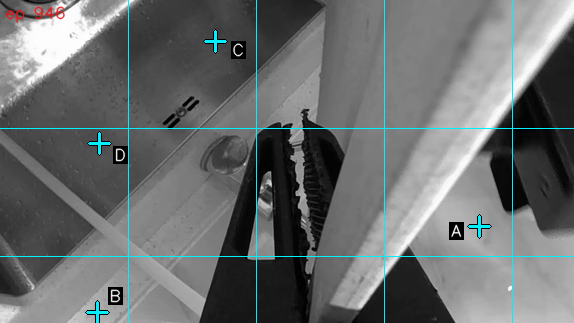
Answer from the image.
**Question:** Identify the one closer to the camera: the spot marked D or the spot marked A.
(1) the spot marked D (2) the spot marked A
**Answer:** (1) the spot marked D

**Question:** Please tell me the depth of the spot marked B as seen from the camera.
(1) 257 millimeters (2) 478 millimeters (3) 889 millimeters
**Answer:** (2) 478 millimeters

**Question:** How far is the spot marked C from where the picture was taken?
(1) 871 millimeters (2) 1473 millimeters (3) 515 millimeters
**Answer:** (3) 515 millimeters

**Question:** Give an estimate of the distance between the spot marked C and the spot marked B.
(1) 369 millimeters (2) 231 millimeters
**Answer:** (1) 369 millimeters

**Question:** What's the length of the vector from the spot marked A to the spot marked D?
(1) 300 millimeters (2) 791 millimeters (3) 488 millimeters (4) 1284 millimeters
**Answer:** (3) 488 millimeters

